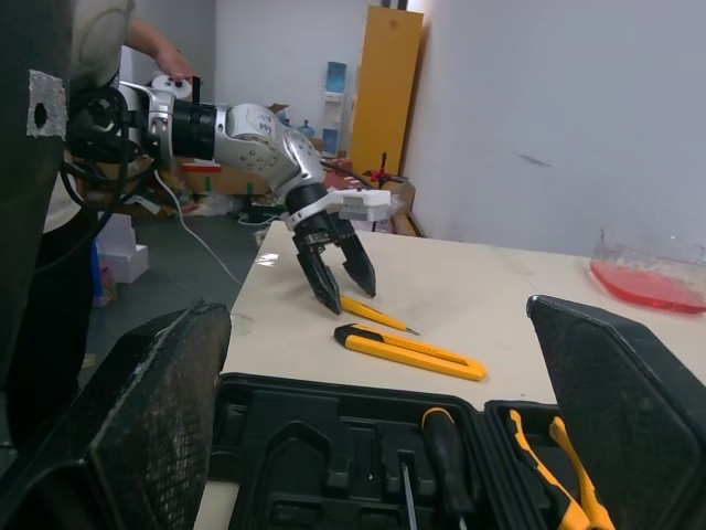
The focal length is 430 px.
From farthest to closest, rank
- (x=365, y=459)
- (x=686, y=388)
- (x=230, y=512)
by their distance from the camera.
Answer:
(x=365, y=459)
(x=230, y=512)
(x=686, y=388)

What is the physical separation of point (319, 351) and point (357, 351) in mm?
38

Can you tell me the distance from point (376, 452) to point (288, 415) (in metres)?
0.06

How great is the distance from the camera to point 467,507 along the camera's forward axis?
0.24m

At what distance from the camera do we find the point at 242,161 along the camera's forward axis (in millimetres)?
422

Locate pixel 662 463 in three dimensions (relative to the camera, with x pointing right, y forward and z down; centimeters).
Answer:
(4.3, 6.0, 2.7)

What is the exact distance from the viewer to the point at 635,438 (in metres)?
0.07

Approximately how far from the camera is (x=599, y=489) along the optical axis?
0.07 meters

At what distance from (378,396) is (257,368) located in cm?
11.3

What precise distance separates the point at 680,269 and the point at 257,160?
0.61 m

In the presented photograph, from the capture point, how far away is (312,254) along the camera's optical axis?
459 millimetres

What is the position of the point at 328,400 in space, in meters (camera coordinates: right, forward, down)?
(-0.020, 0.314, 0.097)

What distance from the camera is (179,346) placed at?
0.233 ft

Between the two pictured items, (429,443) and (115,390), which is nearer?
(115,390)

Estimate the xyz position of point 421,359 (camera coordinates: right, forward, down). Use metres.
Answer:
(0.062, 0.403, 0.087)

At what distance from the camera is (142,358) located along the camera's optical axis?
0.219 feet

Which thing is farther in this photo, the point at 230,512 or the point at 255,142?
the point at 255,142

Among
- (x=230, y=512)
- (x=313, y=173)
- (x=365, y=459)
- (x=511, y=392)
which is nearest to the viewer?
(x=230, y=512)

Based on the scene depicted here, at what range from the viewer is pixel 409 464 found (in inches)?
10.71

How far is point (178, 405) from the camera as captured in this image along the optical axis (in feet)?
0.23

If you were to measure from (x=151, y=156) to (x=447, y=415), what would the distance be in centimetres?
33.5

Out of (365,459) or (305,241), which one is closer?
(365,459)

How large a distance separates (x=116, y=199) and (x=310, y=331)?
0.692ft
